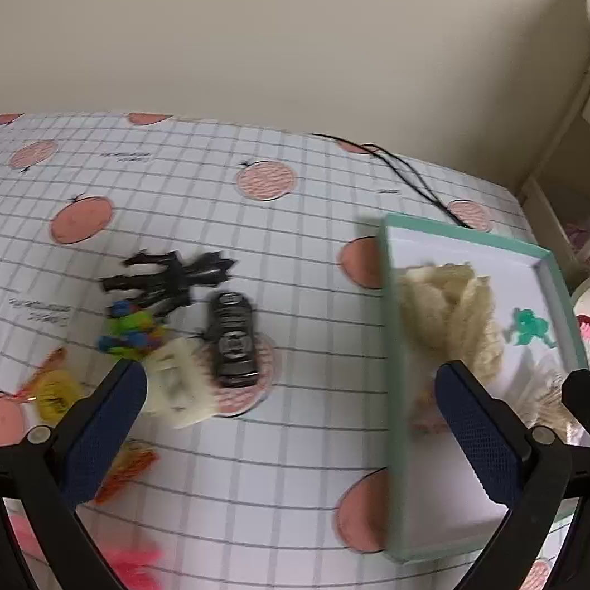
(1) Estimate the camera's range to the small green figurine at (530, 325). [metres] Roughly is fine. Tell me briefly.
Solution: That's 0.28 m.
(2) How wide is the black toy car at (229, 333), for grasping purposes? [metres] Roughly is fine. Tell me briefly.
Solution: roughly 0.03 m
(3) How far into the scene is the black toy car at (229, 333), counting from the camera? [metres] Roughly is fine. Tell me briefly.
Solution: 0.22 m from the camera.
